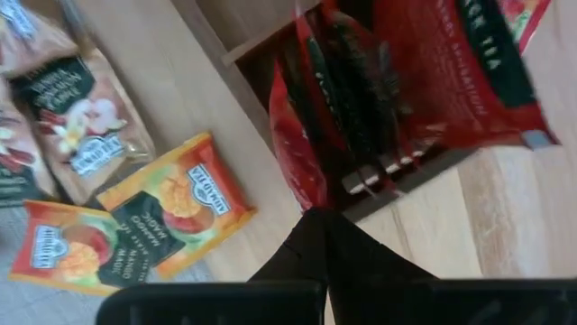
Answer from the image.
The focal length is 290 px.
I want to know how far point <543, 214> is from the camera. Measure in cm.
It's roughly 19.7 cm from the lens.

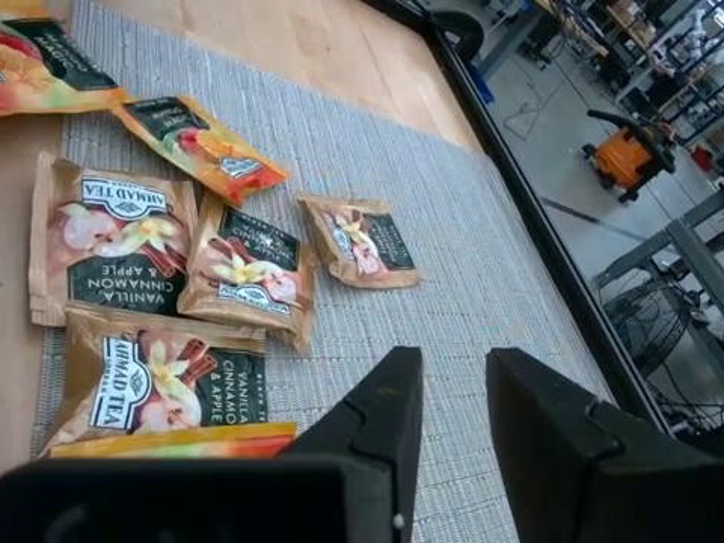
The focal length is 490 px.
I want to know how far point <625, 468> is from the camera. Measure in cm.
It's roughly 5.2 cm from the lens.

